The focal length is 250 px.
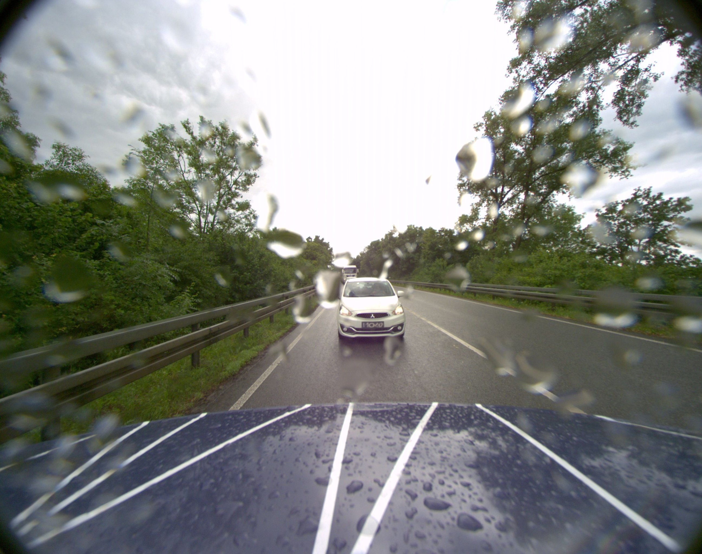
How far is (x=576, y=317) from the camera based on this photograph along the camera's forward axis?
8.18 meters

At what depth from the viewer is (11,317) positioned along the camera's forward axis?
3.48 meters

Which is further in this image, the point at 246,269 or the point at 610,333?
the point at 246,269

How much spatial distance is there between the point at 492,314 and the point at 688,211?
32447 millimetres

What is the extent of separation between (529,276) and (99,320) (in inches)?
654

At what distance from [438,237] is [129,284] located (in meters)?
35.2

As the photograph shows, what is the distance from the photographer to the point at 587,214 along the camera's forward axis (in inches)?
1441

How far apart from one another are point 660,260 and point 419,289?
83.8ft

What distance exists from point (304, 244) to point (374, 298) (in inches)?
1792

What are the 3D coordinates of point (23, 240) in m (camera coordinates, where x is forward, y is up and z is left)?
(5.15, 0.82, 6.86)

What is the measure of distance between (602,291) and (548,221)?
1144 inches

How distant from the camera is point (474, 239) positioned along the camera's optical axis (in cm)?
3158

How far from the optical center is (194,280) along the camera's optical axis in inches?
309

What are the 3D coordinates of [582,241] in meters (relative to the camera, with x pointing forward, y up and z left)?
(32.11, 4.98, -30.00)

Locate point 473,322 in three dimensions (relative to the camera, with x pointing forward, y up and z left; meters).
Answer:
(8.14, -1.42, -3.99)

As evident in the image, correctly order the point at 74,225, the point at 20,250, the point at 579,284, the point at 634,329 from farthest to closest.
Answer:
the point at 579,284, the point at 634,329, the point at 74,225, the point at 20,250

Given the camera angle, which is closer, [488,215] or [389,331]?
[389,331]

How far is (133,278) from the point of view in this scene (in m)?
4.95

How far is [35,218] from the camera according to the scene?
5309 mm

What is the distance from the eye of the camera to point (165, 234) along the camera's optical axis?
5552 millimetres

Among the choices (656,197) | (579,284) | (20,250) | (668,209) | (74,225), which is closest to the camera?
(20,250)

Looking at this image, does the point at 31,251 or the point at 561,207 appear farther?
the point at 561,207

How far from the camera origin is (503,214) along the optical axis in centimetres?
2935
